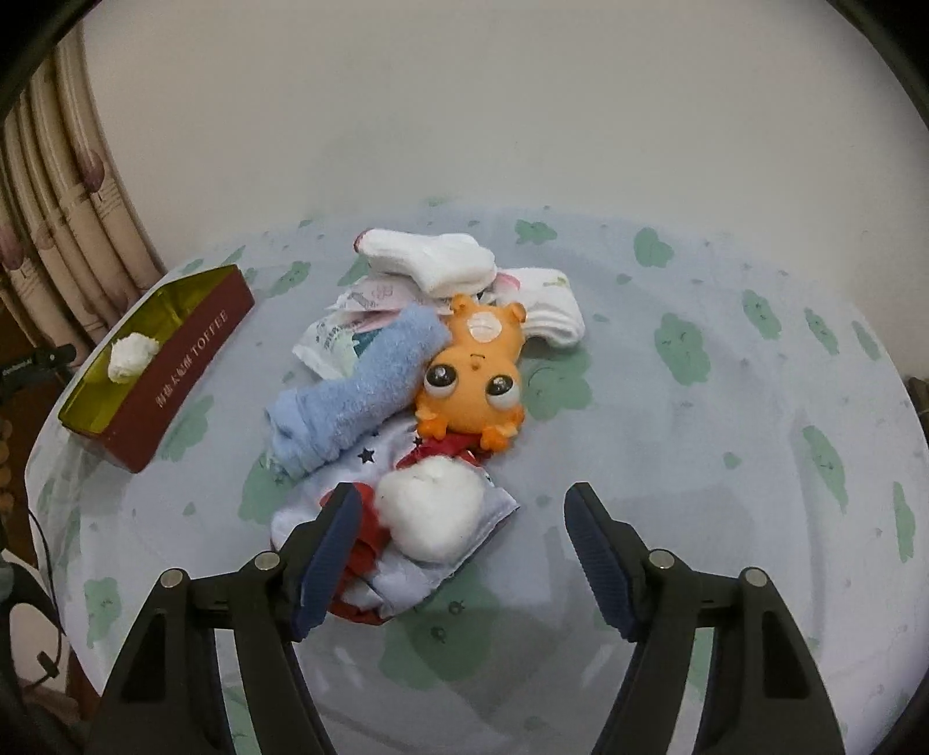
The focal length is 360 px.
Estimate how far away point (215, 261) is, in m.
0.465
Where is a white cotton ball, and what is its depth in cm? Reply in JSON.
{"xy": [433, 514], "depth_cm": 12.5}
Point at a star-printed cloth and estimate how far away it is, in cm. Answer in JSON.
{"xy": [401, 575], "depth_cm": 12.3}
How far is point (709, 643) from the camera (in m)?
0.104
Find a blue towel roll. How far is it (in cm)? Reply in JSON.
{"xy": [360, 389], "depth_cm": 16.0}
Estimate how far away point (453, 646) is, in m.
0.122
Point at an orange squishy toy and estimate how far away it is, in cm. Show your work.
Position in the image: (474, 381)
Edges: (430, 361), (521, 383)
Span in pixels = √((521 - 430)² + (383 - 361)²) = 94 px
Real span ≈ 4.5 cm
Depth = focal length · real span / span in pixels = 360 · 4.5 / 94 = 17.2 cm
